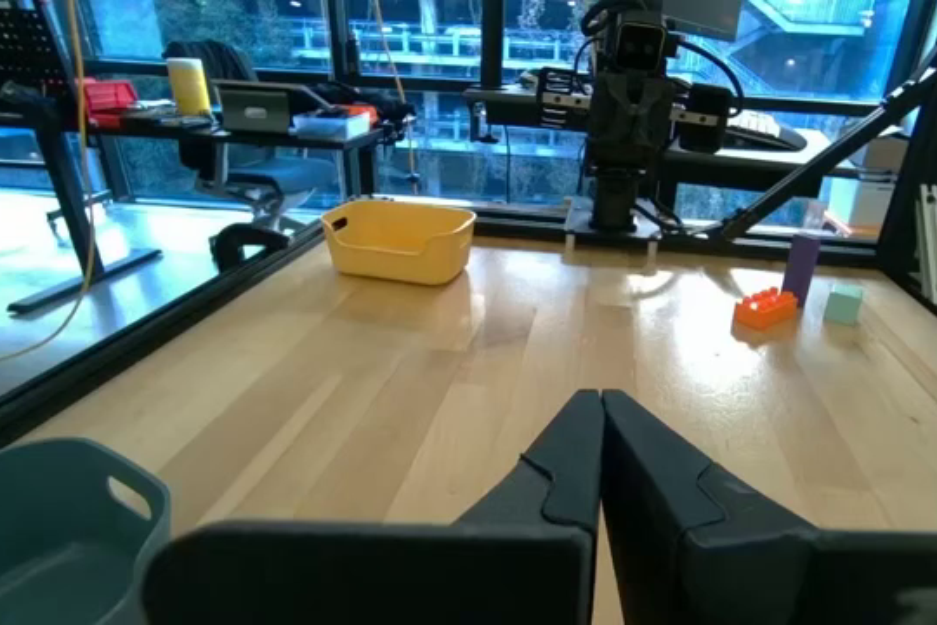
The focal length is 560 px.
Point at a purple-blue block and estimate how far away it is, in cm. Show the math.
Pixel: (807, 245)
Endpoints: (794, 294), (808, 237)
Size in pixels = sqrt((808 - 794)**2 + (294 - 237)**2) = 59 px
Actual size ~ 6.2 cm
Distance = focal length * actual size / size in pixels = 560 * 6.2 / 59 = 58.8 cm
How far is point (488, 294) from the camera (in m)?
0.594
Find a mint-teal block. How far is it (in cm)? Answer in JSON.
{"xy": [845, 297], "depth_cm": 57.2}
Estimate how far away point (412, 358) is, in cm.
46.8
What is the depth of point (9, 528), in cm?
25.4
